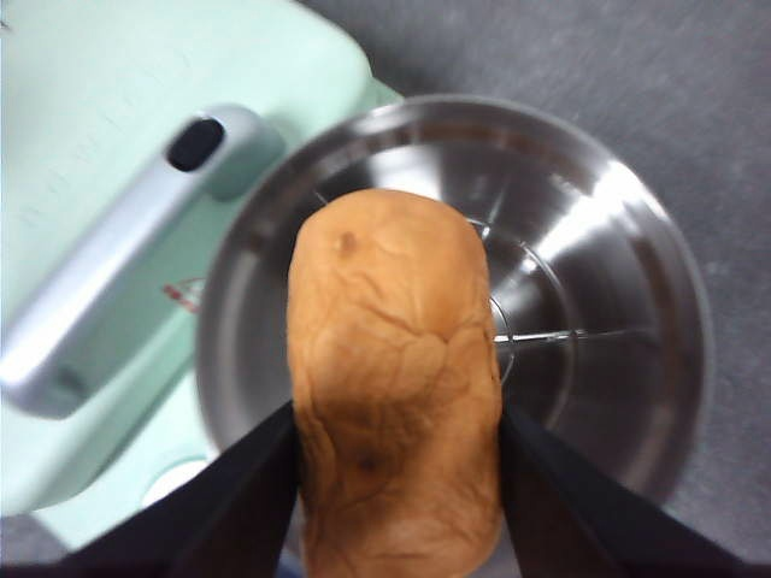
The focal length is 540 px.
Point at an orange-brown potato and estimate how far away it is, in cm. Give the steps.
Location: (394, 367)
Edges: (292, 392), (498, 376)
Size in pixels = sqrt((498 - 292)**2 + (392 - 376)**2) = 207 px
Physical size ~ 4.3 cm
Distance = focal length * physical size / size in pixels = 540 * 4.3 / 207 = 11.2 cm
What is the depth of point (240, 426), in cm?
17.3
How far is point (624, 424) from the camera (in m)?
0.181
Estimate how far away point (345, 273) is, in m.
0.112
